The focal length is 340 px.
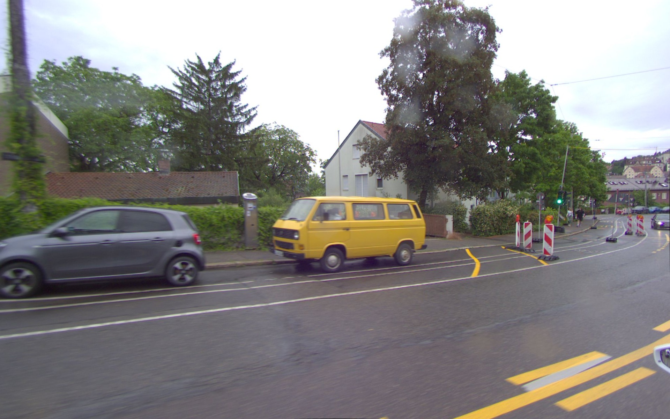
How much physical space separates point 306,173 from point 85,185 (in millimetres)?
38716

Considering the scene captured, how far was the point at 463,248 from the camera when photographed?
13.7 m

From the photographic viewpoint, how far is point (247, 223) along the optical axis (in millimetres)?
11310

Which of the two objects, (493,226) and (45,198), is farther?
(493,226)

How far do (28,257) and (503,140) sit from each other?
87.3 feet

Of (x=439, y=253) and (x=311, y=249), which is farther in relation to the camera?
(x=439, y=253)

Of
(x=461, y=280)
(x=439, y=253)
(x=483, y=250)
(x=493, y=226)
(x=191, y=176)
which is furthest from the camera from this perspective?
(x=191, y=176)

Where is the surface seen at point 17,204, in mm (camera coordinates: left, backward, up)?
(7904, -8501, 179)

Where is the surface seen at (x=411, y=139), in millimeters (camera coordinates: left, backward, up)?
(-4983, -23030, 4684)

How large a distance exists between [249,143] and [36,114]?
26126mm

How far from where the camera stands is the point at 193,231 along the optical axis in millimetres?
7101

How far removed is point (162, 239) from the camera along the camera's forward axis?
6693 millimetres

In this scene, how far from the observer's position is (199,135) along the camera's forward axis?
34.4m

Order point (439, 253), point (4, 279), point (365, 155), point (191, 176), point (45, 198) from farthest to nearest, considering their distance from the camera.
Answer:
1. point (365, 155)
2. point (191, 176)
3. point (439, 253)
4. point (45, 198)
5. point (4, 279)

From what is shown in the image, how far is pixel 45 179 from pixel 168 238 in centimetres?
490

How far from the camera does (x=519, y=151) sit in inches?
1053

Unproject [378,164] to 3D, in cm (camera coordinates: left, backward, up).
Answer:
(-300, -2550, 335)

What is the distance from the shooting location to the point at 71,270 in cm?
600

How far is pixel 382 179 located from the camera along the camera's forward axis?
2975 centimetres

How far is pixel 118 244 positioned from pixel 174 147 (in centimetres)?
3438

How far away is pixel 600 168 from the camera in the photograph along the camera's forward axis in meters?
40.7

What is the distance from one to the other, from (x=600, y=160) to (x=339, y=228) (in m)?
45.3

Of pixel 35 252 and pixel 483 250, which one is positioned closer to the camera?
pixel 35 252
